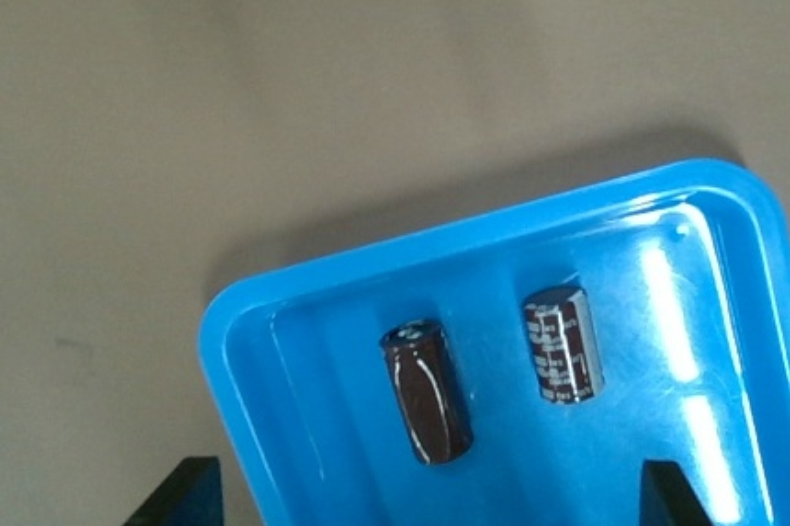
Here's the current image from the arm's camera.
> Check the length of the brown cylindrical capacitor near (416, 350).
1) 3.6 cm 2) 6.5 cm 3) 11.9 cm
2
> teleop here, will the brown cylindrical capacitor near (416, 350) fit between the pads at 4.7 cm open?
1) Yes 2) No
1
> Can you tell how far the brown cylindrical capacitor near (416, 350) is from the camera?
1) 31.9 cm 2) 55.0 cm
1
